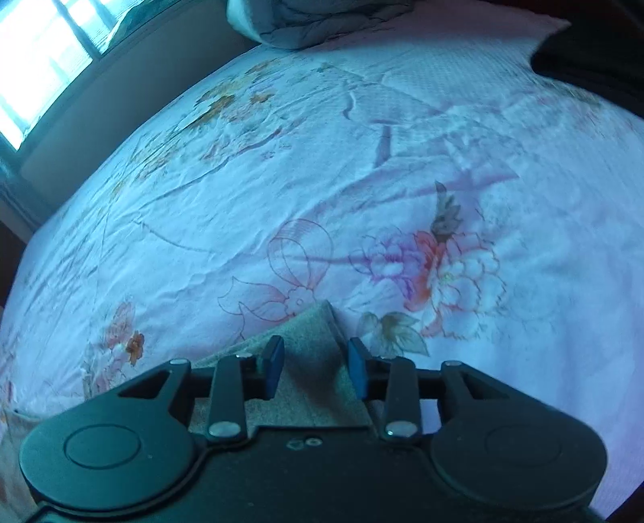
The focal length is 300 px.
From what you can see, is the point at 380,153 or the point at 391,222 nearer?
the point at 391,222

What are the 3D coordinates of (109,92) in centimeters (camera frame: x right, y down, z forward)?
(-111.5, -97.7, 110.1)

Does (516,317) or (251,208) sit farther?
(251,208)

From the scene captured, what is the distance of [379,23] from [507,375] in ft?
2.618

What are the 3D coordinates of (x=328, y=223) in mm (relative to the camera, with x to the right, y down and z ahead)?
(9, -38, 221)

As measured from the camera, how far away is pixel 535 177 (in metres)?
0.172

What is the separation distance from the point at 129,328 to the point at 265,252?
162mm

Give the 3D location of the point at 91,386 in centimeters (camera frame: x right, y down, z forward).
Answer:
(-24.0, 12.1, 23.8)

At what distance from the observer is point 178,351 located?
0.210 m

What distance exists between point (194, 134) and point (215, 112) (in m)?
0.078

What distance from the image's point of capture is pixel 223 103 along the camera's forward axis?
536 mm

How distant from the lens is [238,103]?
49.3 cm

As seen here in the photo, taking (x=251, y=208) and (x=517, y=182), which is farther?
(x=251, y=208)

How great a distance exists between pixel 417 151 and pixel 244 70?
72.9 centimetres

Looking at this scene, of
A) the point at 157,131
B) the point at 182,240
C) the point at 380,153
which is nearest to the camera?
the point at 380,153

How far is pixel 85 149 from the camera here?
122.4cm

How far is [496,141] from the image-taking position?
20.5 cm

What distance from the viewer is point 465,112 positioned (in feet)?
0.787

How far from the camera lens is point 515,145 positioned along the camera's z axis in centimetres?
19.5

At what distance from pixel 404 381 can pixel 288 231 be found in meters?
0.171

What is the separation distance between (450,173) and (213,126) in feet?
1.405

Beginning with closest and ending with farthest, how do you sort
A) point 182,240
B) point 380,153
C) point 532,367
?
point 532,367, point 380,153, point 182,240

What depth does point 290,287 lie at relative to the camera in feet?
0.664
